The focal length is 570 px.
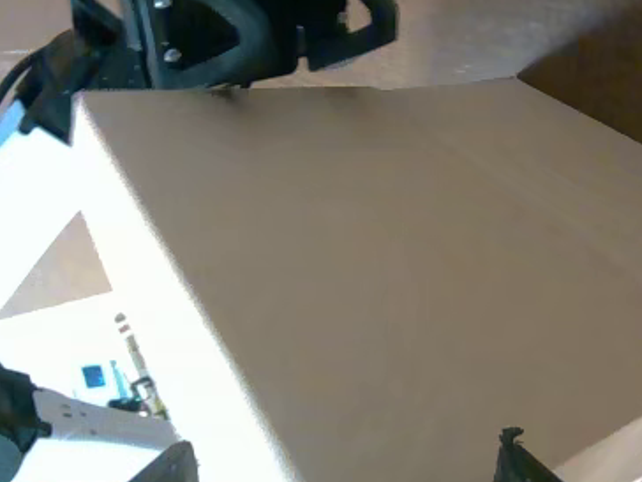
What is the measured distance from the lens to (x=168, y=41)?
0.24 meters

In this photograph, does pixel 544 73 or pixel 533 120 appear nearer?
pixel 533 120

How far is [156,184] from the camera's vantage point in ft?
0.56

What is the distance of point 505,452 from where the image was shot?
0.281 feet

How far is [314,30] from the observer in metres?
0.28

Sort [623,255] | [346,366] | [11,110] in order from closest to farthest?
1. [346,366]
2. [623,255]
3. [11,110]

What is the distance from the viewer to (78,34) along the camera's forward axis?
32.8cm

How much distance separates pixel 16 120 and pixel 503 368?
30.3cm

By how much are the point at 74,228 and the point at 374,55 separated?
0.69m

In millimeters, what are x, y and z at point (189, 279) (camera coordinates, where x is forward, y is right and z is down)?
(140, -32, 10)

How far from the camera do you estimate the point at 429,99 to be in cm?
27.2

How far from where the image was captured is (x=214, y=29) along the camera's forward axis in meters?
0.25

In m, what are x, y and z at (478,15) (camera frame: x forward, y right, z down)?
(0.342, 0.095, -0.135)

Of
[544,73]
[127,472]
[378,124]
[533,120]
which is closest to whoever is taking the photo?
[378,124]

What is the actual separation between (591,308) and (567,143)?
0.399ft

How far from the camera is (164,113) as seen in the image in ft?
0.69

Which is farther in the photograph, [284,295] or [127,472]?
[127,472]

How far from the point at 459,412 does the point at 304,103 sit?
15.7 centimetres

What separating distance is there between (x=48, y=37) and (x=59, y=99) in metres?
0.60

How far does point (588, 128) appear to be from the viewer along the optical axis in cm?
27.5

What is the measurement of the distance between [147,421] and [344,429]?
0.43 meters

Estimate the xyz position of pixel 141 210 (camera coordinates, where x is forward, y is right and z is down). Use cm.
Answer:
(16.1, -4.9, -0.8)
